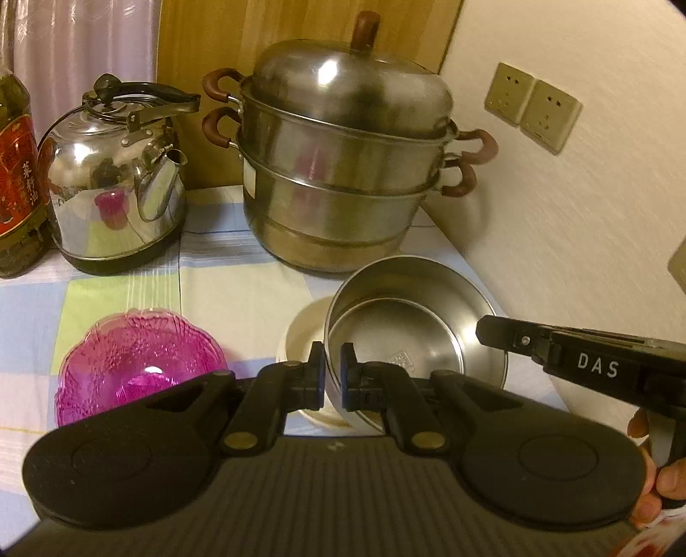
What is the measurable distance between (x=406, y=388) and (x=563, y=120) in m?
0.447

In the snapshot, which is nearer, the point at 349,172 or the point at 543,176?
the point at 349,172

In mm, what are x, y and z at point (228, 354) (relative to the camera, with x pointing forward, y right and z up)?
(330, -117, -91)

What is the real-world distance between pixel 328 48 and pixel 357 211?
18.8cm

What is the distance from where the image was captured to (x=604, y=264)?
30.5cm

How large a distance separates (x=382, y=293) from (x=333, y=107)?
7.44 inches

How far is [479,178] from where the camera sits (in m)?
0.499

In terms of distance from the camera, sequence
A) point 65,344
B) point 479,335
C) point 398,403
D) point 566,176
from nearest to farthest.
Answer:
1. point 398,403
2. point 479,335
3. point 65,344
4. point 566,176

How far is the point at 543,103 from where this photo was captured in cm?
34.2

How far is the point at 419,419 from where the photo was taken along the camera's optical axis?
0.069m

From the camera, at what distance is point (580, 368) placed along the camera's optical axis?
3.40 inches

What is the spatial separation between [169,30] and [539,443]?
55.5 centimetres

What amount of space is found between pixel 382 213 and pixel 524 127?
0.900ft

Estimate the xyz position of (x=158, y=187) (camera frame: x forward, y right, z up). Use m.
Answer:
(0.299, -0.191, 0.090)

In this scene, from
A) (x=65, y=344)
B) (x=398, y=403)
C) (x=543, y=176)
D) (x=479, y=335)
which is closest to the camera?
(x=398, y=403)

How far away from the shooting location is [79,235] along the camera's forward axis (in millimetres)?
310

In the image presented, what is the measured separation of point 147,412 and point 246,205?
1.272ft

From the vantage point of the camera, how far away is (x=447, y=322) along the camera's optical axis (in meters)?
0.211

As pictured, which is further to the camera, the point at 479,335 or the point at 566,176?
the point at 566,176

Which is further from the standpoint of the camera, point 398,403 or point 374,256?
point 374,256

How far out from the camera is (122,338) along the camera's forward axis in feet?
0.898

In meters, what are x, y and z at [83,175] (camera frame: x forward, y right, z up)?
(0.275, -0.293, 0.111)

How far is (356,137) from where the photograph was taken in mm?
292
